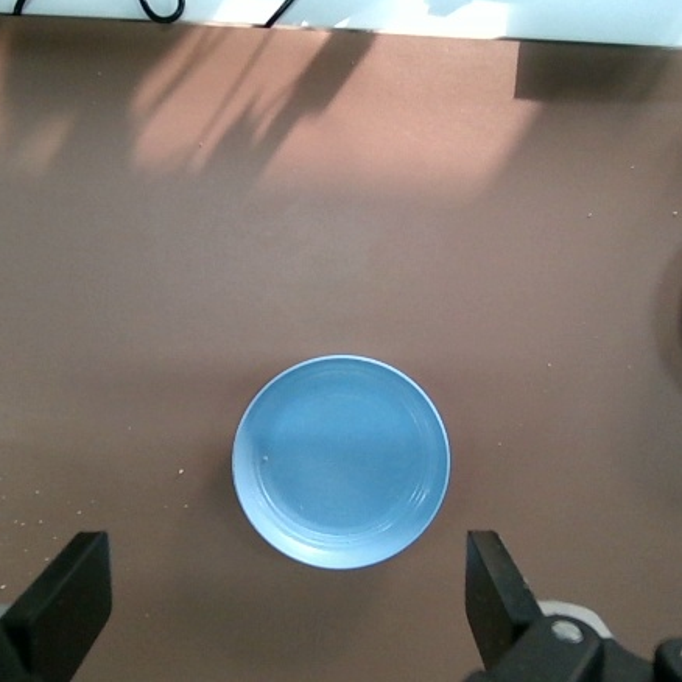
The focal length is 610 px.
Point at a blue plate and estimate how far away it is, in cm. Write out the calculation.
Pixel: (343, 441)
Opposite edges: (232, 461), (449, 461)
Span in pixels = 449 − 232 = 217 px
Physical span ≈ 19.8 cm
Depth = focal length × physical span / span in pixels = 610 × 19.8 / 217 = 55.7 cm
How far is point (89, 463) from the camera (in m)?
0.563
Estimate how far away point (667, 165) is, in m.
0.580
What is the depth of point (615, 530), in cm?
59.1
